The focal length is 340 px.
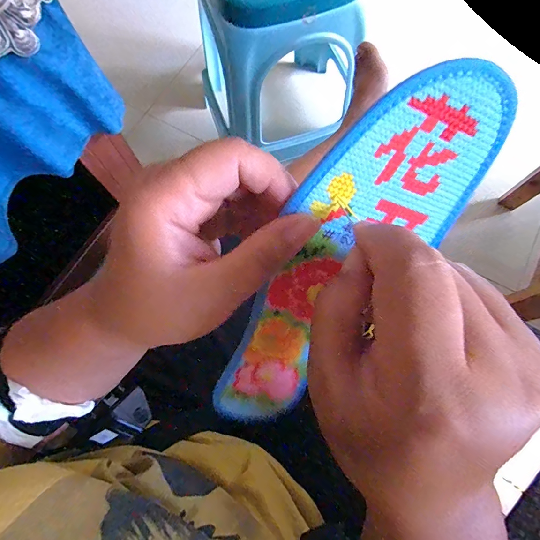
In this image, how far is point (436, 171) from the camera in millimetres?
142

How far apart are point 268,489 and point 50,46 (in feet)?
2.108

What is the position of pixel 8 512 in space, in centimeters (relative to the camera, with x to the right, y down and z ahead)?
(-12.9, 11.9, 16.8)

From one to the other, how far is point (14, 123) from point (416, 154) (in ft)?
2.066

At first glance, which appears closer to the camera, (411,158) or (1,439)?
(411,158)

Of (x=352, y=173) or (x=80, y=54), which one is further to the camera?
(x=80, y=54)

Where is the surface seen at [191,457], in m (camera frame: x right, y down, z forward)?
(-0.068, 0.164, 0.299)

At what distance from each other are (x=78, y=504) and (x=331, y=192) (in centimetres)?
21.5

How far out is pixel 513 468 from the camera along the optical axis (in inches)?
16.13

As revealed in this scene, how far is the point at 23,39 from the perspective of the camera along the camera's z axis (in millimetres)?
463

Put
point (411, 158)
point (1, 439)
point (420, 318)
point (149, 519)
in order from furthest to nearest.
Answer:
point (1, 439)
point (149, 519)
point (411, 158)
point (420, 318)

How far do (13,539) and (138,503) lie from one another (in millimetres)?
68

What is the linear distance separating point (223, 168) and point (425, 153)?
80mm

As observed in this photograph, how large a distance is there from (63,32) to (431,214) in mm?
617

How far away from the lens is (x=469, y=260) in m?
1.023

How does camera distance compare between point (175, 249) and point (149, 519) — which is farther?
point (149, 519)

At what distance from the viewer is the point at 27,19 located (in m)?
0.454

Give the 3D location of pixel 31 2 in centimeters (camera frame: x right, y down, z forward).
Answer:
(-31.2, -35.0, 44.7)

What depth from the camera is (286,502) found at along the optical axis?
0.312 metres

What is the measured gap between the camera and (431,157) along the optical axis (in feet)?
0.450

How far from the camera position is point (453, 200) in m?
0.153

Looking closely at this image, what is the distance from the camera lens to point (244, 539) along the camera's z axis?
25.4 centimetres

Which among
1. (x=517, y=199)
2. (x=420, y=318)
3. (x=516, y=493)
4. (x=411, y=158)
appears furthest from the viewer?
(x=517, y=199)
